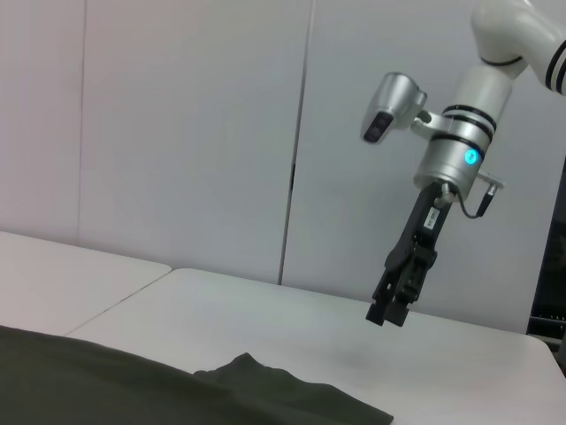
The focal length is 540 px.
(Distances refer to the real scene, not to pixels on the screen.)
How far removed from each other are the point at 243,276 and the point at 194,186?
0.575 feet

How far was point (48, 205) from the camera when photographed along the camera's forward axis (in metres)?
0.989

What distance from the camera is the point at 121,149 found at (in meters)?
0.934

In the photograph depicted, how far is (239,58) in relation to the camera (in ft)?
2.810

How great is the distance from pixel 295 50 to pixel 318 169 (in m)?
0.186

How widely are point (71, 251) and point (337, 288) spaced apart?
18.28 inches

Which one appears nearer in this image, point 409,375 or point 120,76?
point 409,375

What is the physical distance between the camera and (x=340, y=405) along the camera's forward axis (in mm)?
542

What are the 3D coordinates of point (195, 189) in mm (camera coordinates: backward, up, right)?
(-915, 44, -139)

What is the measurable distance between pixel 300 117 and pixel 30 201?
0.525 m

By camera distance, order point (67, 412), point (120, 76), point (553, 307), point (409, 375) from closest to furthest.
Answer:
1. point (67, 412)
2. point (409, 375)
3. point (120, 76)
4. point (553, 307)

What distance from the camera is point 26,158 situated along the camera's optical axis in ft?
3.217

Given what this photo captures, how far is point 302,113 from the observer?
33.37 inches

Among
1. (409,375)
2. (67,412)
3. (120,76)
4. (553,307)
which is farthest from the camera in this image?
(553,307)

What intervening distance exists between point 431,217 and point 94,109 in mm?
638

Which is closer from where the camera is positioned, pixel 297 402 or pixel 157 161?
pixel 297 402

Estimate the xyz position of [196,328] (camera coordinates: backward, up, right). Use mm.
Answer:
(-699, -145, -104)

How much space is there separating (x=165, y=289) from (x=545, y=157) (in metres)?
0.589

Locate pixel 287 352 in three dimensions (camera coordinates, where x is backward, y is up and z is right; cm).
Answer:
(-65.6, -16.7, 1.3)

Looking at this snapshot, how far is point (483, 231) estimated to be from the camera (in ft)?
2.677

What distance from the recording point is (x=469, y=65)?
30.59 inches

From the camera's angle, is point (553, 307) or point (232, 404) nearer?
point (232, 404)

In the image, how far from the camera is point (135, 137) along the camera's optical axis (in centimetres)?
92.4
